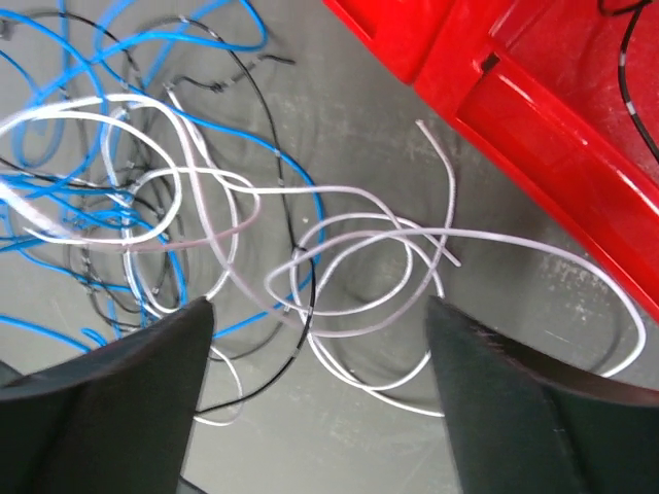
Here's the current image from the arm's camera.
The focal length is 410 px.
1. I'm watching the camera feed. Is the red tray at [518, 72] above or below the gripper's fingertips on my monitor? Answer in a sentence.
In the image, the red tray at [518, 72] is above the gripper's fingertips.
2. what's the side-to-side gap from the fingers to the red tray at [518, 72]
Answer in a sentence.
The TCP must translate sideways to align with the red tray, by 49 mm to the right.
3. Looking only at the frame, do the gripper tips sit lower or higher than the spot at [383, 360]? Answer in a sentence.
The gripper tips are higher in the frame.
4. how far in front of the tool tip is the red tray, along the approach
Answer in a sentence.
Only counting the approach direction, the red tray is forward of the fingertip plane by 13 mm.
